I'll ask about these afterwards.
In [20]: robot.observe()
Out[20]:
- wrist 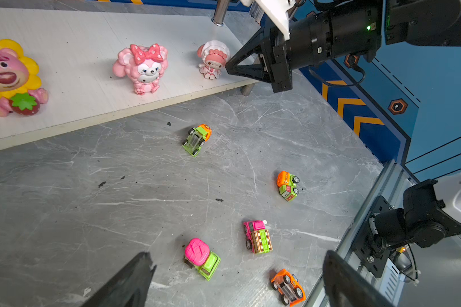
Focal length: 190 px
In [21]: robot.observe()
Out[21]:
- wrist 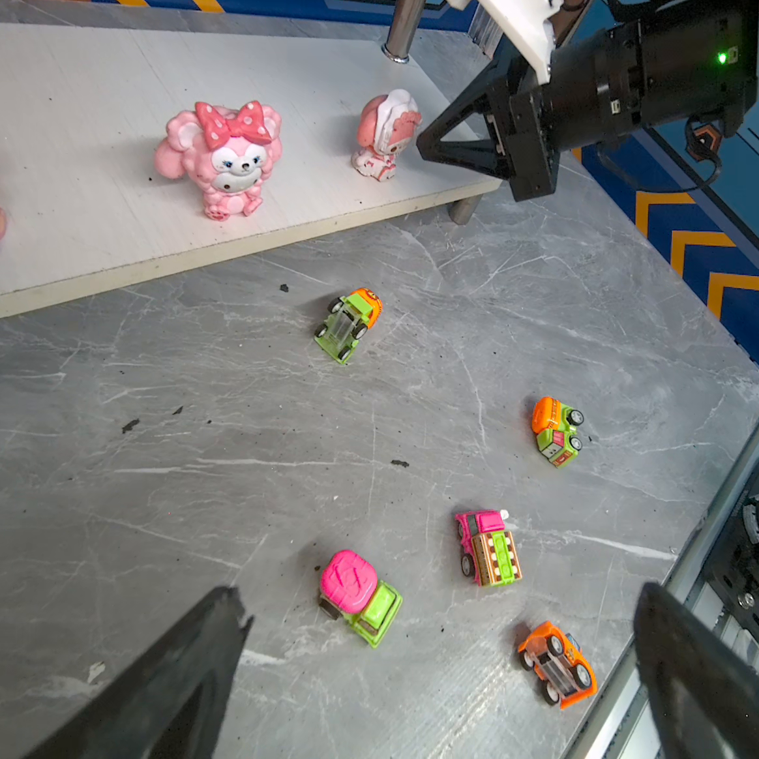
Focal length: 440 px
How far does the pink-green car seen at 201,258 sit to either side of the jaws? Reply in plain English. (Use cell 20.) The arm's lateral step to align the jaws with the pink-green car seen at 201,258 is 42 mm left.
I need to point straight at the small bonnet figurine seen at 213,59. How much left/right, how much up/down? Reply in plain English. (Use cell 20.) To line the gripper up with the small bonnet figurine seen at 213,59, it should move 36 mm left and 74 mm up.
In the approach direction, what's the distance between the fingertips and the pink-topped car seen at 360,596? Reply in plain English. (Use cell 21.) The along-axis distance from the fingertips to the pink-topped car seen at 360,596 works out to 99 mm.
